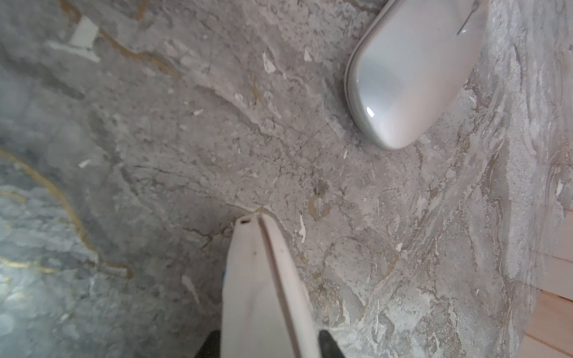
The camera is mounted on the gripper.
- viewer distance to the point at 263,172 (centimetres): 11.0
- lens-to-point at 143,163 distance (centimetres): 8.5
- measured depth of the point at 461,15 (centimetres): 12.6
- the point at 200,43 observed depth (centimetres): 9.1
- range to the point at 478,348 (centimetres): 27.7
- the point at 568,77 observed depth (centimetres): 29.3
- d(the point at 143,163, the point at 461,15) (centimetres): 14.7
